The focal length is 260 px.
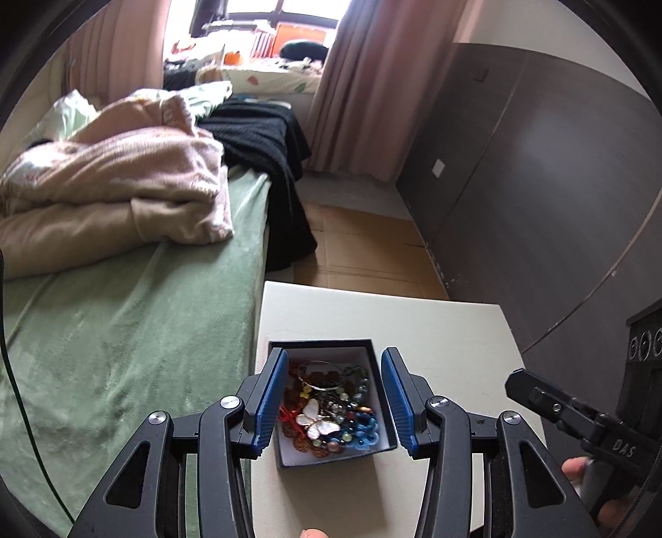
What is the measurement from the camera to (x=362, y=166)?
1509 millimetres

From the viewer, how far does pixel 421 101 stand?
1.117 m

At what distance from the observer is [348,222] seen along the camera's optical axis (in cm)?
125.4

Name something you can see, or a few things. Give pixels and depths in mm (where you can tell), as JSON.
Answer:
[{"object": "pink blanket", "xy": [124, 182]}, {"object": "small black box", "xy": [327, 460]}, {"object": "thin metal bangle", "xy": [321, 375]}, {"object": "cream table", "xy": [447, 344], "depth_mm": 343}, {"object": "black throw", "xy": [265, 141], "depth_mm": 576}, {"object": "white butterfly brooch", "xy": [317, 419], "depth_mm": 213}]

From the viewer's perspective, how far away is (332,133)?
1266mm

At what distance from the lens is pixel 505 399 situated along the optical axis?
0.295m

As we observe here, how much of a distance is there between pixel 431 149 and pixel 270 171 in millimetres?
1105

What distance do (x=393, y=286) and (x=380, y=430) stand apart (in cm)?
86.2

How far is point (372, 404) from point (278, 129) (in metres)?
0.883

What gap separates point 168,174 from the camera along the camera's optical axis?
1.033 ft

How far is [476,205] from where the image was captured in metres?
0.911

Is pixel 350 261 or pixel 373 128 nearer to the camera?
pixel 350 261

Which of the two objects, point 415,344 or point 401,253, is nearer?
point 415,344

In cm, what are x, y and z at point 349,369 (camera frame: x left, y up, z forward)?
(-1.8, -8.5, 25.7)

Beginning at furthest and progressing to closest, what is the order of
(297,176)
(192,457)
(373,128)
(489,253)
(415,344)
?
(373,128)
(297,176)
(489,253)
(415,344)
(192,457)

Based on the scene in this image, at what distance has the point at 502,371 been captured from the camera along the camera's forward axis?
12.94 inches

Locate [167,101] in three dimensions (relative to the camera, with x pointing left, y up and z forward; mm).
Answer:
(368, 416, 360)

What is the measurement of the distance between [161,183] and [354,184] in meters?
1.399
